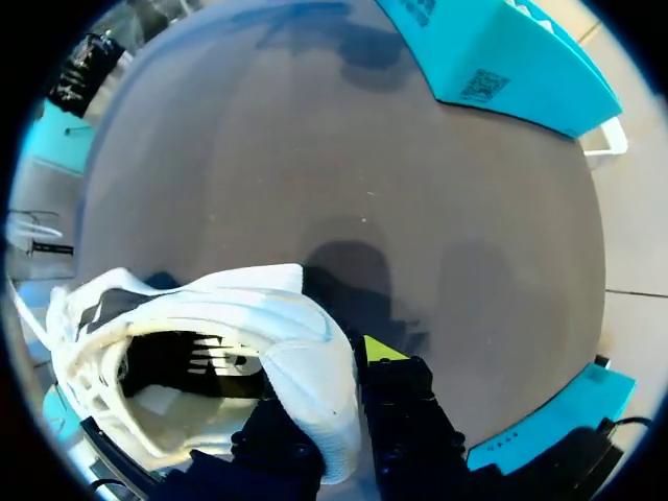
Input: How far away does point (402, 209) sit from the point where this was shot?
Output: Its depth is about 16.7 cm.
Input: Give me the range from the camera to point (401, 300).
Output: It's about 16.6 cm away.
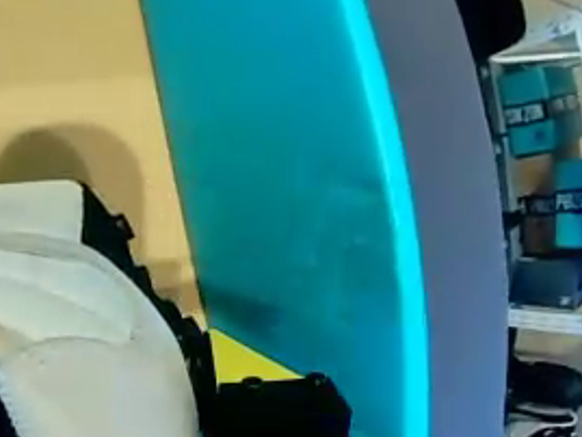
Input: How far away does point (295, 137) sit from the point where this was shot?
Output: Its depth is about 14.0 cm.
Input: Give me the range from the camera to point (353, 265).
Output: It's about 13.2 cm away.
